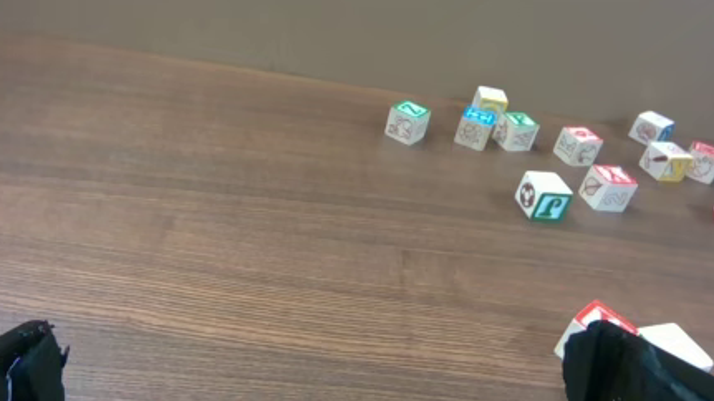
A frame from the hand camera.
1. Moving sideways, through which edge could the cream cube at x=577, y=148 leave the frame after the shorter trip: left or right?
right
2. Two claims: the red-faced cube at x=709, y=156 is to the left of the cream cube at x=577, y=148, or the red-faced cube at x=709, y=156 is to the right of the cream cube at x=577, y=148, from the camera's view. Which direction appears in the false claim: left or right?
left
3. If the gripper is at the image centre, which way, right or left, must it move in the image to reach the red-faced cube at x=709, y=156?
right
